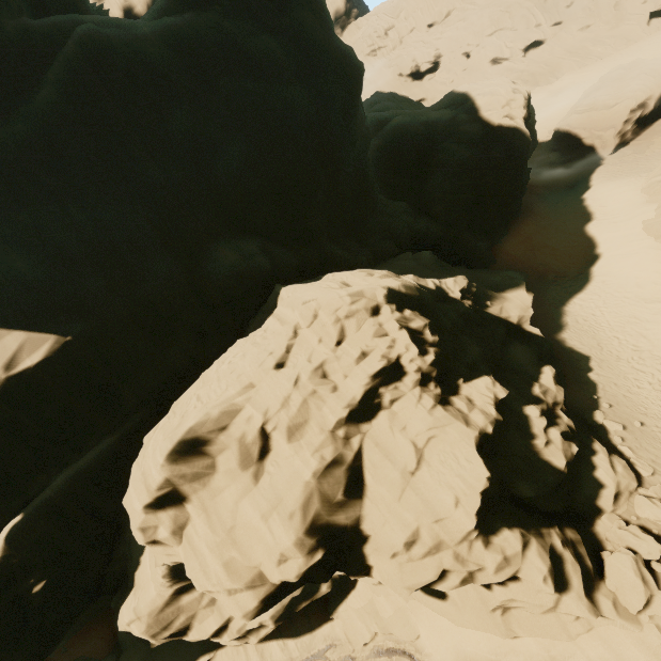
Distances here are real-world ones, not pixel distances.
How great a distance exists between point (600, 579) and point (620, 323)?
16.3 meters

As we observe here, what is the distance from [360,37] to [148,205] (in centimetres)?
7195

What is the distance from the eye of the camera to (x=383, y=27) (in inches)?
2562

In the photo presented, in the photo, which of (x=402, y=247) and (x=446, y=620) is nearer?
(x=446, y=620)

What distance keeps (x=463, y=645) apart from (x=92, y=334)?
64.2ft

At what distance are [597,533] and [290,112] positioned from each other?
83.9 feet

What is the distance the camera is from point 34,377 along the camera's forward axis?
1355cm

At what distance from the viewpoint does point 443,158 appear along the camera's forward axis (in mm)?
30253

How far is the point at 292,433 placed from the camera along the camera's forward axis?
1114 cm

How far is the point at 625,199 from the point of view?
27.7 metres

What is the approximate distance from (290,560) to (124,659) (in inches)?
573

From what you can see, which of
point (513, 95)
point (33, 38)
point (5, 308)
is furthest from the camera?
point (513, 95)

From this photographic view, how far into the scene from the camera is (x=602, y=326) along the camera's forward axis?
72.0 ft

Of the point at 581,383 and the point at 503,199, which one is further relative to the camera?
the point at 503,199

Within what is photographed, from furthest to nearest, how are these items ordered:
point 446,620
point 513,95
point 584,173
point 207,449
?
point 584,173
point 513,95
point 446,620
point 207,449

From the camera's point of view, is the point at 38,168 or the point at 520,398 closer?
the point at 520,398

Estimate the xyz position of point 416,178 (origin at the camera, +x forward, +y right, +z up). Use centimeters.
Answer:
(3252, 819, 1435)

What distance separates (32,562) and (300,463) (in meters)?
11.4

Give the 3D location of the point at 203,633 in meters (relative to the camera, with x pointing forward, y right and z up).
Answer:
(13.38, -5.02, -11.97)

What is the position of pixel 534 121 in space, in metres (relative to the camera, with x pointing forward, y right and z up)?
(33.36, 19.74, 20.25)

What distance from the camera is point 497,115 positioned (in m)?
29.0

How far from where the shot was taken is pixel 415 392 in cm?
1257

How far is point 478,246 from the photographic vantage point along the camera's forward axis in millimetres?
29516
